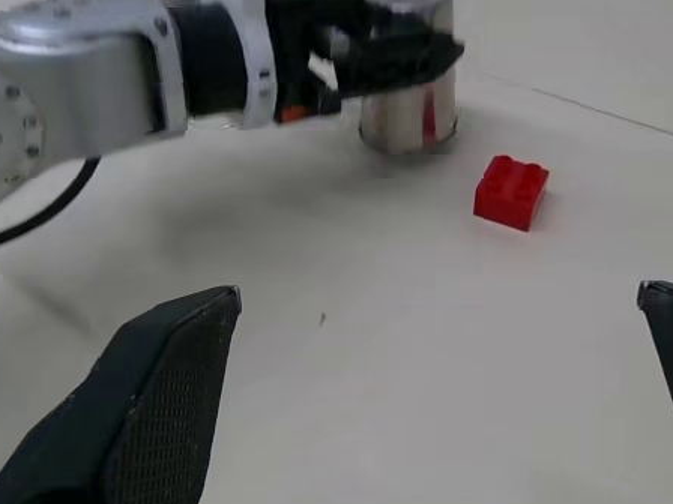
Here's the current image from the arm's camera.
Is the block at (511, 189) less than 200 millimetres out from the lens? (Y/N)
N.
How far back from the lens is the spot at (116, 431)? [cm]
6.3 centimetres.
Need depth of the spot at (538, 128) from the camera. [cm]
35.7 centimetres.
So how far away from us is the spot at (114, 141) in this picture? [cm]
24.2 centimetres.
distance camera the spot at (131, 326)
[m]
0.082 metres.
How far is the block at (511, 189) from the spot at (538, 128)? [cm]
8.2 centimetres.
